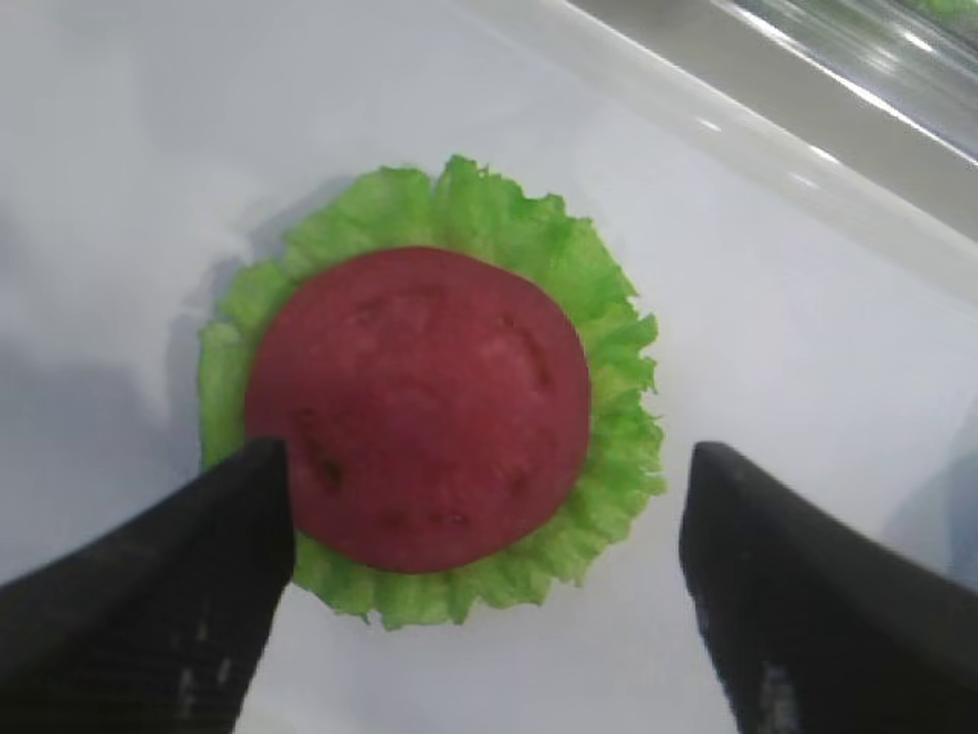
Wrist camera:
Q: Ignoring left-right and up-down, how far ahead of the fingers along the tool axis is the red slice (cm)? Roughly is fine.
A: 5 cm more.
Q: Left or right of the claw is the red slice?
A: The red slice? left.
